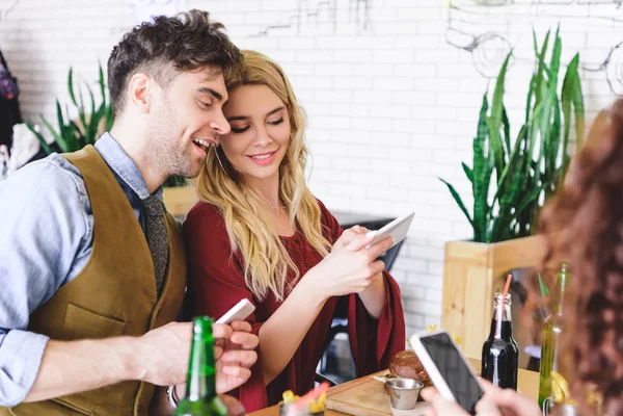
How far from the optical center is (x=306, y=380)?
2.43 meters

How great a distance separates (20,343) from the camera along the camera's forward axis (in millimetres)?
1681

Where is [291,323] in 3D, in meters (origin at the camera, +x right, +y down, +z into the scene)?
(-0.06, 0.32, 2.16)

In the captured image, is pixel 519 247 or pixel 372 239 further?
pixel 519 247

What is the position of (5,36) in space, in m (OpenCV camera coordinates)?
(-2.71, -1.51, 6.96)

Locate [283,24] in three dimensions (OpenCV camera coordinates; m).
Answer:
(-0.19, -1.27, 5.43)

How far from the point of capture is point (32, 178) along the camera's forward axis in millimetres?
1836

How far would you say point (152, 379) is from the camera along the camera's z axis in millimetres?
1745

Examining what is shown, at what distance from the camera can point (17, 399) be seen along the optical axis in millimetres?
1682

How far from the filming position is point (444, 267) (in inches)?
152

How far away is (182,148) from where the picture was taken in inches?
83.7

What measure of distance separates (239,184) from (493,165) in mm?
1952

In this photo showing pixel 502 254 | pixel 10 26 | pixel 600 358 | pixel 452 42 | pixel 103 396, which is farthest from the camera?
pixel 10 26

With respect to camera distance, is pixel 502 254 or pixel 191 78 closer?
pixel 191 78

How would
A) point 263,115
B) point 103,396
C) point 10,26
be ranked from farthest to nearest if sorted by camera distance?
point 10,26 → point 263,115 → point 103,396

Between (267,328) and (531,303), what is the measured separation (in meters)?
1.06

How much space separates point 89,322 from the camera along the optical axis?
185 centimetres

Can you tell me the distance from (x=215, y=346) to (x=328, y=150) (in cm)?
373

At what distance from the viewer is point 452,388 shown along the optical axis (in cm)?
136

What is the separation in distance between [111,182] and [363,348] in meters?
0.97

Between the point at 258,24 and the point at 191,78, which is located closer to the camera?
the point at 191,78

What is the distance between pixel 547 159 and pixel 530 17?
886 mm

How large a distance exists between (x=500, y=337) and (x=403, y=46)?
3.34 metres
